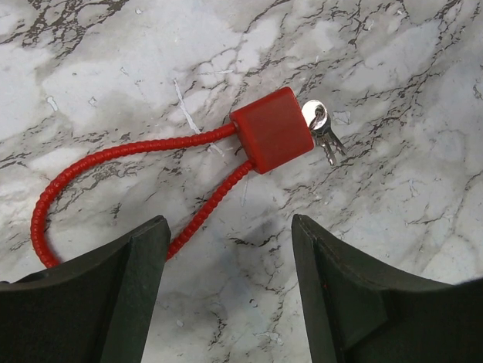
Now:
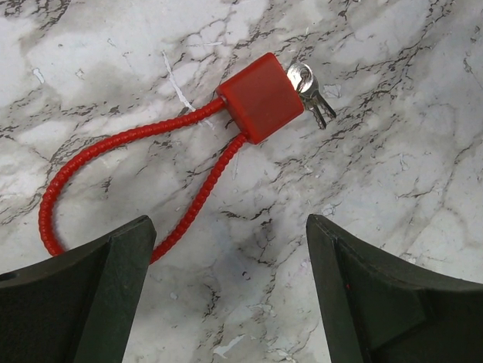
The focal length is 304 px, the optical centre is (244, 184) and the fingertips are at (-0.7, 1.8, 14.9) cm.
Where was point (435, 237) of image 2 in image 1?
[446, 264]
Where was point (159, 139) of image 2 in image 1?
[168, 165]
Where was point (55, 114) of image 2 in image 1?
[67, 141]
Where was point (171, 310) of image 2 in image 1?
[177, 338]
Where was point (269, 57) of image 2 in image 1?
[285, 92]
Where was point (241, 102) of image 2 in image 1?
[252, 130]
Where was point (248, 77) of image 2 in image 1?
[261, 108]
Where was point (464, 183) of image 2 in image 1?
[475, 209]
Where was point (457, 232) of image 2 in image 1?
[468, 260]
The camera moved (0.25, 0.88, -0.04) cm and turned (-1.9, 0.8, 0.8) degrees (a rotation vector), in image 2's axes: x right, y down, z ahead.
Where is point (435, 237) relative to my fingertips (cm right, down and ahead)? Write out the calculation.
Match in image 1: (446, 264)
Lens distortion: small
Corrected for the turn = (446, 264) rotated by (1.9, -0.8, -0.8) degrees = (439, 250)
Parallax in y = 250 - 237 = 13 px
Pixels from centre = 250 - 184 = 66 px
Depth = (focal length * move down - pixels from centre * move ahead) / parallax = (304 * 0.88 - 66 * (-0.04)) / 13 = (267.52 - (-2.64)) / 13 = 270.16 / 13 = 20.8 cm
Right of the camera ~ 13.3 cm
Down from the camera ~ 3.7 cm
Offset = (right, down, depth) - fingertips = (13.3, 3.7, 20.8) - (-0.7, 1.8, 14.9) = (14.0, 1.9, 5.9) cm
Is that point where the fingertips would close? no
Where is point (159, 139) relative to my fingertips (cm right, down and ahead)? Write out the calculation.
Match in image 1: (168, 165)
Lens distortion: small
Corrected for the turn = (168, 165) rotated by (1.9, -0.8, -0.8) degrees = (163, 156)
Parallax in y = 156 - 139 = 17 px
Pixels from centre = 156 - 184 = -28 px
Depth = (focal length * move down - pixels from centre * move ahead) / parallax = (304 * 0.88 - (-28) * (-0.04)) / 17 = (267.52 - 1.12) / 17 = 266.4 / 17 = 15.7 cm
Right of the camera = (x - centre x) * depth / focal length = (159 - 244) * 15.7 / 304 = -4.4 cm
Down from the camera = (y - centre y) * depth / focal length = (139 - 184) * 15.7 / 304 = -2.3 cm
Offset = (right, down, depth) - fingertips = (-4.4, -2.3, 15.7) - (-0.7, 1.8, 14.9) = (-3.7, -4.1, 0.8) cm
Is that point where the fingertips would close? no
